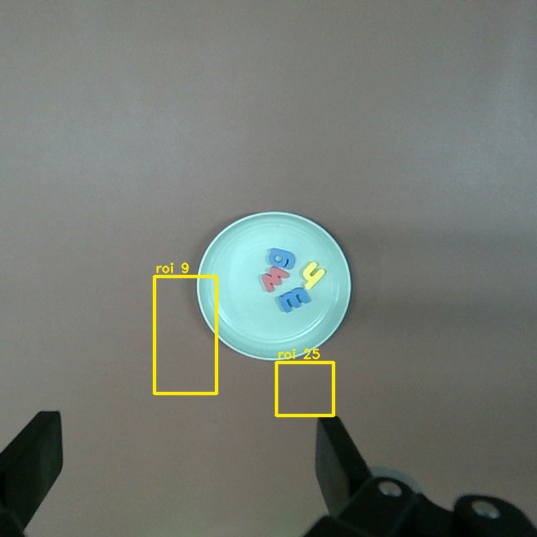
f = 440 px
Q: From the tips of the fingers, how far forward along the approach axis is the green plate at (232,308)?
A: 436 millimetres forward.
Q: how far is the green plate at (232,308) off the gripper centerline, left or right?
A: Roughly 30 millimetres right.
